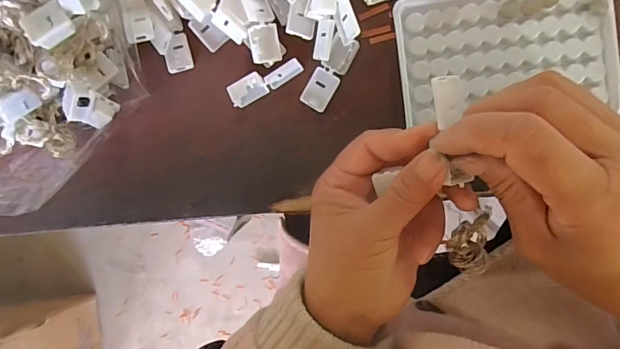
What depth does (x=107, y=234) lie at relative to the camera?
1.149m

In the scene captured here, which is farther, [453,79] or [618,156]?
[453,79]

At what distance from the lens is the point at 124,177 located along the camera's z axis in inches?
14.14

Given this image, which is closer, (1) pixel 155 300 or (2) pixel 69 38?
(2) pixel 69 38

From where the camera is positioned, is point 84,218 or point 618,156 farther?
point 84,218

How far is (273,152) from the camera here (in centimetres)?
32.9

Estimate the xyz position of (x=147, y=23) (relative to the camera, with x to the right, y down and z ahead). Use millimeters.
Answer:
(-118, -109, 317)

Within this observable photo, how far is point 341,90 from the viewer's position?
31.7 cm

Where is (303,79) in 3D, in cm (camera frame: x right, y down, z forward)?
(-0.5, -6.9, 31.8)

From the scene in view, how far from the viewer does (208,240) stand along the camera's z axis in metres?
1.093

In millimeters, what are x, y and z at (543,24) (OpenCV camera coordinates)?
(148, -95, 275)

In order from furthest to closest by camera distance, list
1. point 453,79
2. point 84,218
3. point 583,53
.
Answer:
point 84,218 → point 583,53 → point 453,79

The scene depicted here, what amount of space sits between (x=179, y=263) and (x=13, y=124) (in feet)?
2.835

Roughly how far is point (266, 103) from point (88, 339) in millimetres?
1036

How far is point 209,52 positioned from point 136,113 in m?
0.076

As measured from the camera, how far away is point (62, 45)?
282mm

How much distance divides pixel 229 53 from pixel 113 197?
153 millimetres

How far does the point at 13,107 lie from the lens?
0.997 ft

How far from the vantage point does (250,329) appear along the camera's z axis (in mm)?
288

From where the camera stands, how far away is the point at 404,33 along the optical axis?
290 millimetres

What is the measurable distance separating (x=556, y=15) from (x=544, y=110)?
0.142 metres

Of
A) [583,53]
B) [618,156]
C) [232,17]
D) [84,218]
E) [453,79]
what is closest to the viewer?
[618,156]

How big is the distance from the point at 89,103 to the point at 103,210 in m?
0.102
